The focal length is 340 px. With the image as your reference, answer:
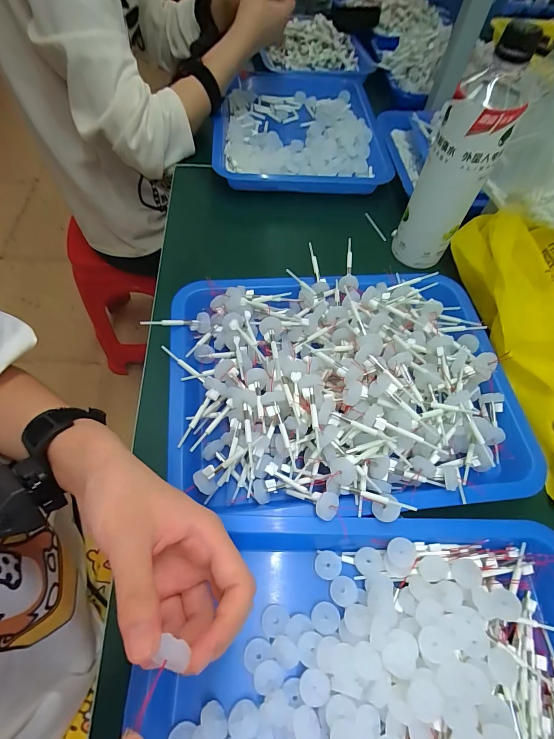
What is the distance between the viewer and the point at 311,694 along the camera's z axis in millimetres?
207

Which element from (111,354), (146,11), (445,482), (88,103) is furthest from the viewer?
(111,354)

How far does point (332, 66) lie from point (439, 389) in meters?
0.803

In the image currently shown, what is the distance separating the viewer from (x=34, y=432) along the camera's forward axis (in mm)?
249

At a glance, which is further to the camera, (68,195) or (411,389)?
(68,195)

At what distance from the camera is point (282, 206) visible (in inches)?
21.04

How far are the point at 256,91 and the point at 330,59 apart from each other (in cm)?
21.8

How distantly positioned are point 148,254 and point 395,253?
54.1 centimetres

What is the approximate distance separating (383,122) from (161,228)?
1.511 ft

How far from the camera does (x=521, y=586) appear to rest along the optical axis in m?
0.251

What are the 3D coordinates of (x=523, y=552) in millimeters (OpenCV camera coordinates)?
(196, 147, 257)

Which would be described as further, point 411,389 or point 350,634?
point 411,389

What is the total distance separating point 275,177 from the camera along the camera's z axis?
509mm

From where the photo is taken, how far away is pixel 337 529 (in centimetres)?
25.4

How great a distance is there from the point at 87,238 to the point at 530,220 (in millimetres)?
813

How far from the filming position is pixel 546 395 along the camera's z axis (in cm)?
33.7

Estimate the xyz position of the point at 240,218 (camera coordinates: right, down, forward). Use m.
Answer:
(-0.052, -0.209, 0.521)

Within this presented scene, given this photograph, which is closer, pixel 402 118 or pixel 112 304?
pixel 402 118

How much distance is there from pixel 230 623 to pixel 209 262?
1.703ft

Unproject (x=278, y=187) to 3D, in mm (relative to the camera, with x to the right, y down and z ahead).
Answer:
(2, -255, 530)

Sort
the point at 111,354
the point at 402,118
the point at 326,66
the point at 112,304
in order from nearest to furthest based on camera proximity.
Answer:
the point at 402,118 → the point at 326,66 → the point at 111,354 → the point at 112,304

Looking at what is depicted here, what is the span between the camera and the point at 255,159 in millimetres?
558

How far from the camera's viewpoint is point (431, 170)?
39.6 centimetres
